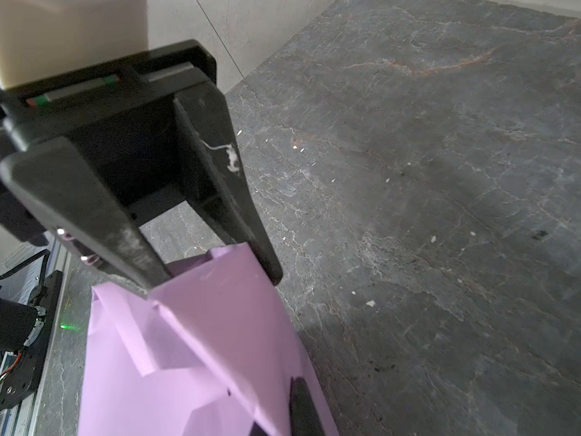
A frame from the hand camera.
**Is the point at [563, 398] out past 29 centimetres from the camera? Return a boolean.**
false

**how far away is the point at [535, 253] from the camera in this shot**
That's 18.9 centimetres.

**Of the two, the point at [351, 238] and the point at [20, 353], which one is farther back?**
The point at [20, 353] is further.

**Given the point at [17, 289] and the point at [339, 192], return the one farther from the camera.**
The point at [17, 289].

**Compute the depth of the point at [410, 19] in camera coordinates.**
About 39.1 centimetres.

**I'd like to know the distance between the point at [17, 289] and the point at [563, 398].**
Around 78.1 centimetres.

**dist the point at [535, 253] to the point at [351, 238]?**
About 12.9 centimetres apart.

